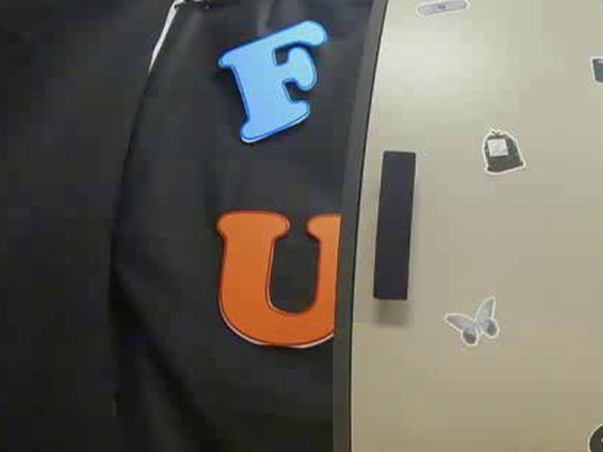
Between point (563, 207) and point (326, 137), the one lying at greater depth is point (326, 137).
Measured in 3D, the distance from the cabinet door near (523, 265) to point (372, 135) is 196 mm.
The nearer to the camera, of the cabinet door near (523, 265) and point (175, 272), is the cabinet door near (523, 265).
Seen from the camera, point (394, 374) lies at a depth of 381 mm.
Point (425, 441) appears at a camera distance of 362 mm.
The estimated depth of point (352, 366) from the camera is 391 mm.
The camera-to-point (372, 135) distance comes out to 428 mm.
